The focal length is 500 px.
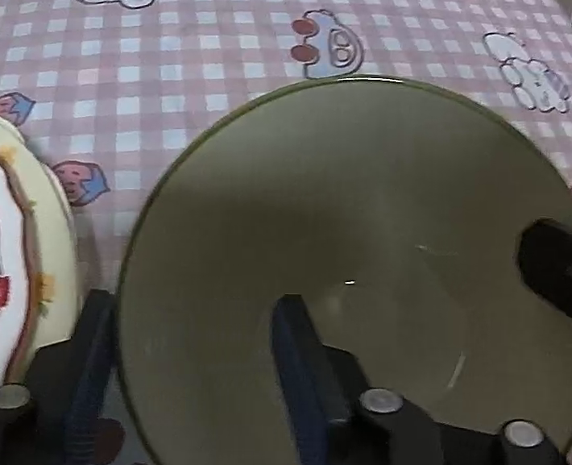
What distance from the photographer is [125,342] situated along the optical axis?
110mm

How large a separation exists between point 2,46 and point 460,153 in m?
0.269

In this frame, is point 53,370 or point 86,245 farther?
point 86,245

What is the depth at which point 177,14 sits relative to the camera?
28.7cm

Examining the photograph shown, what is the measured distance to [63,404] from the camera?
7.5 cm

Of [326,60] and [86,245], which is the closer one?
[86,245]

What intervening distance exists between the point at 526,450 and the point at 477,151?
0.293ft

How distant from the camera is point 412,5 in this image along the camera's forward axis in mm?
331

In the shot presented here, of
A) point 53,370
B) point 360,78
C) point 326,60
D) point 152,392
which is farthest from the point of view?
point 326,60

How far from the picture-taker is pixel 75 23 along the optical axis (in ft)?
0.890

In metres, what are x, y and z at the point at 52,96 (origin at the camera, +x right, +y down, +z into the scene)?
(-0.127, -0.074, 0.244)

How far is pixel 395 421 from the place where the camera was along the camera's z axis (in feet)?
0.251

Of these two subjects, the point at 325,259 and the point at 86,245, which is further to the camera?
the point at 86,245

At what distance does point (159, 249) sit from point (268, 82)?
0.174 meters

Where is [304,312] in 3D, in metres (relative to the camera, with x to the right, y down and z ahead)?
(0.004, 0.017, 0.108)

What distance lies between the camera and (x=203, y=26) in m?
0.285

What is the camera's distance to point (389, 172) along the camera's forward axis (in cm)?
14.8

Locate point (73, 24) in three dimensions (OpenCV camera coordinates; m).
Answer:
(-0.131, -0.131, 0.271)

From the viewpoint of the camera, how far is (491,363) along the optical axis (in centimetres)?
13.4

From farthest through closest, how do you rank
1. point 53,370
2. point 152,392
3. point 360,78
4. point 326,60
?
point 326,60 > point 360,78 > point 152,392 > point 53,370

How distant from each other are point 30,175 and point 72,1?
17.3 cm

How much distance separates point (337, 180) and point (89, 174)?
0.136 m

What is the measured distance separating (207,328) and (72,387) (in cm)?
5.3
